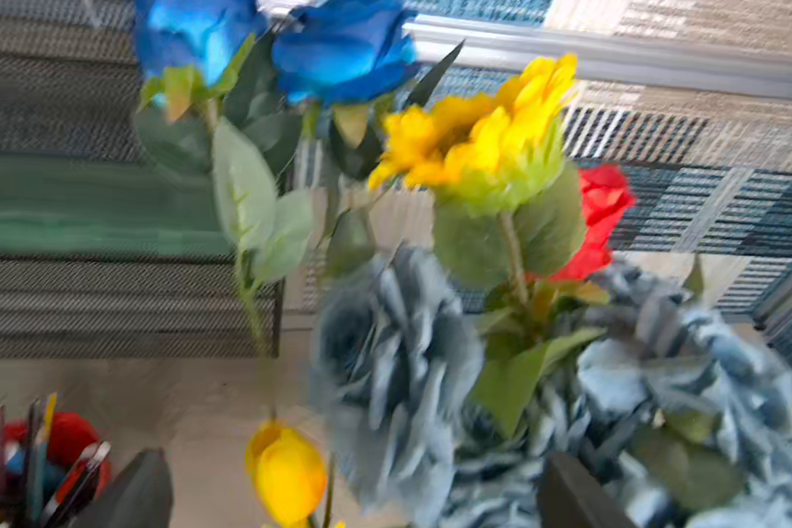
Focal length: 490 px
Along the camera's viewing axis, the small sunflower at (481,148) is 163 mm out.
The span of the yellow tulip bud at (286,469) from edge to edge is 43 mm.
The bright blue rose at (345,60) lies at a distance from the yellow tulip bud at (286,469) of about 173 mm.
